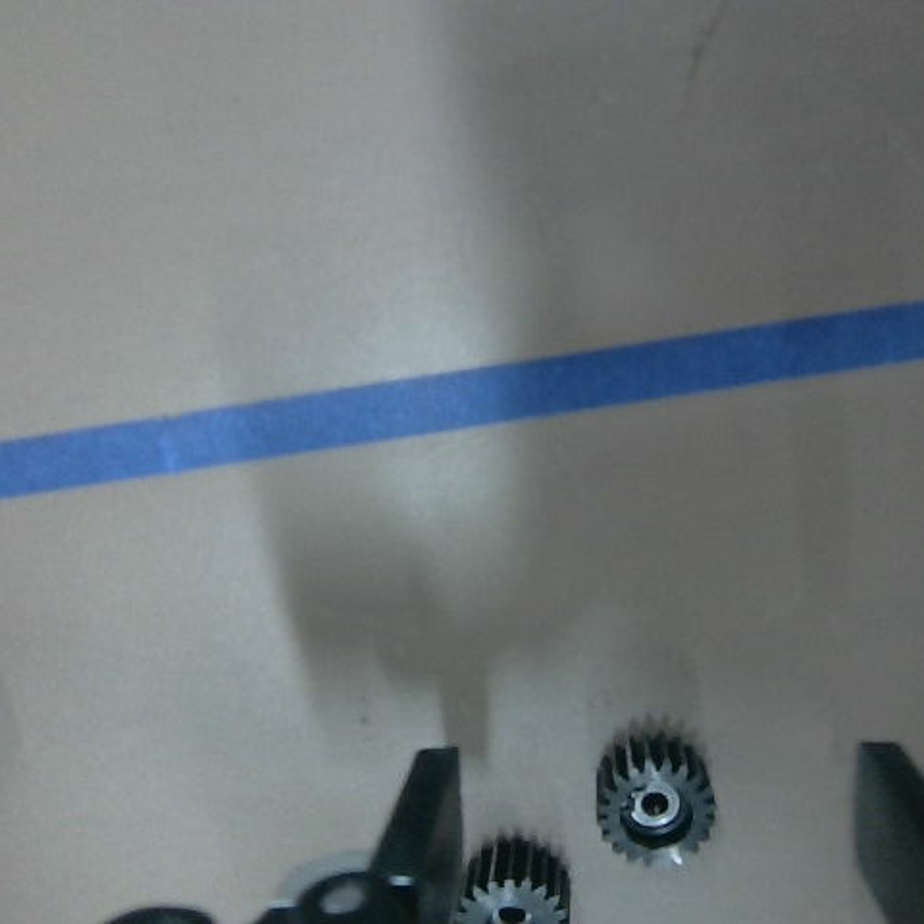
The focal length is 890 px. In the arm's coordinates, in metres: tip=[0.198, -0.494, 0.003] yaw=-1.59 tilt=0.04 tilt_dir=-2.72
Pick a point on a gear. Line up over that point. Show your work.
Gear: pixel (655, 797)
Spot straight below the gripper: (654, 776)
Gap right in the image ≈ 0.000 m
Gap up in the image ≈ -0.005 m
Image right, in the arm's axes = (cos(yaw), sin(yaw)) = (cos(-1.59), sin(-1.59)) = (-0.019, -1.000)
Image up, in the arm's axes = (-sin(yaw), cos(yaw)) = (1.000, -0.019)
Move = gap right · image right + gap up · image up = 0.000 · (-0.019, -1.000) + (-0.005) · (1.000, -0.019) = (-0.005, 0.000) m
Goal = tip + move = (0.198, -0.494) + (-0.005, 0.000) = (0.193, -0.494) m
Distance to move = √((-0.005)² + 0.000²) = 0.005 m
Lined up before moving (within 0.02 m)? 0.005 < 0.02, so yes
